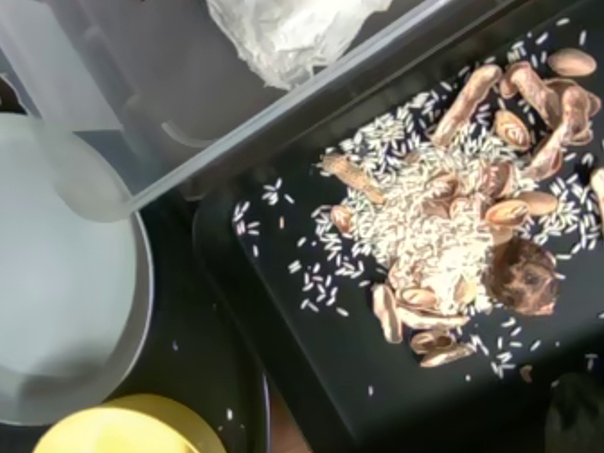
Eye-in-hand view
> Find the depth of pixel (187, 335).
Approximately 340 mm.
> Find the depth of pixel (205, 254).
Approximately 315 mm.
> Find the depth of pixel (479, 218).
Approximately 302 mm.
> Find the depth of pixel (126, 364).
Approximately 336 mm.
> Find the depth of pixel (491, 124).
Approximately 298 mm.
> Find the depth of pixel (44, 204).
Approximately 343 mm.
